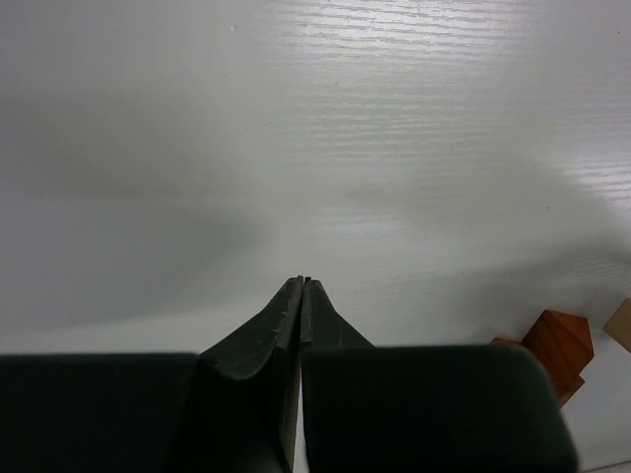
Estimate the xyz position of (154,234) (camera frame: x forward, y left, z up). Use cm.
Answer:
(17.9, 7.3, 0.1)

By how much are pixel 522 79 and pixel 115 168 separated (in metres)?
0.183

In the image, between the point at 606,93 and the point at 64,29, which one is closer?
the point at 64,29

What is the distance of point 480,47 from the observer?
166 millimetres

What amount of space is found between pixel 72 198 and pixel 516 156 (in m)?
0.207

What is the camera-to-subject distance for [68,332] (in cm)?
19.6

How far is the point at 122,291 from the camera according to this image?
19.0cm

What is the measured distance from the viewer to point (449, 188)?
0.197 m

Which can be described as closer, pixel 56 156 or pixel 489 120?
pixel 56 156

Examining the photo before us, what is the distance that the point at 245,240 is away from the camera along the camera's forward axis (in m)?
0.190

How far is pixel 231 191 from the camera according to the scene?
0.176 metres

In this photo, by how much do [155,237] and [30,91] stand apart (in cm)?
7.1

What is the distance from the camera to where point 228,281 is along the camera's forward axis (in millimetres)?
199

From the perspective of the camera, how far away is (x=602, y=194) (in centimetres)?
21.9

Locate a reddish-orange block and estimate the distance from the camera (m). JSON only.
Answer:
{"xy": [558, 346], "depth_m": 0.252}

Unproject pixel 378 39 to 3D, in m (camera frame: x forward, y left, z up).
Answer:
(0.157, -0.025, 0.079)

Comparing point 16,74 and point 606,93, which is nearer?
point 16,74

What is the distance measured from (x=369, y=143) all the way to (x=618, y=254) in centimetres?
19.0
